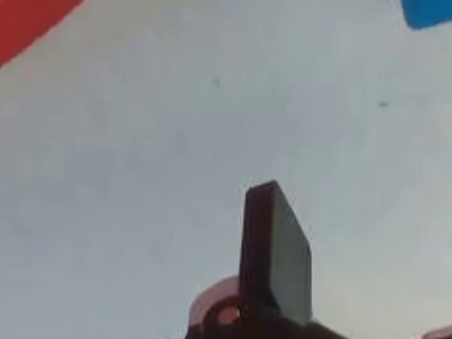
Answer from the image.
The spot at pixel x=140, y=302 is 0 mm above the table.
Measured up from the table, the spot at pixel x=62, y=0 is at 29 mm.
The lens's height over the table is 298 mm.
